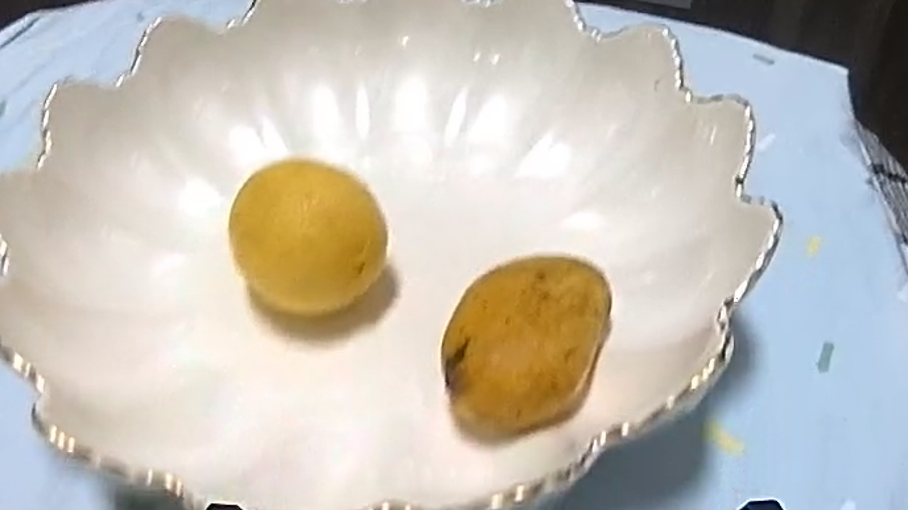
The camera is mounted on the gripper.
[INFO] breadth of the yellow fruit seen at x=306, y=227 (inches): 2.1
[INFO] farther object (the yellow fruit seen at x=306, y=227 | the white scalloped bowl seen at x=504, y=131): white scalloped bowl
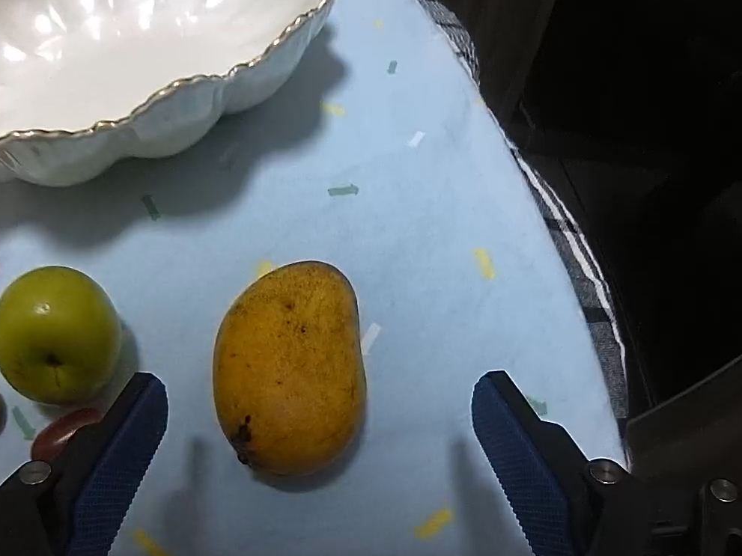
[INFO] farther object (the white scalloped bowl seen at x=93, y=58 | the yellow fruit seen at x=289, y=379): white scalloped bowl
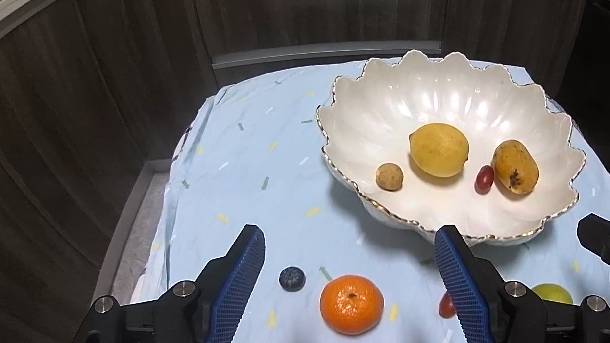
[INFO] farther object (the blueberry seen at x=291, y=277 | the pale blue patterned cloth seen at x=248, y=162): pale blue patterned cloth
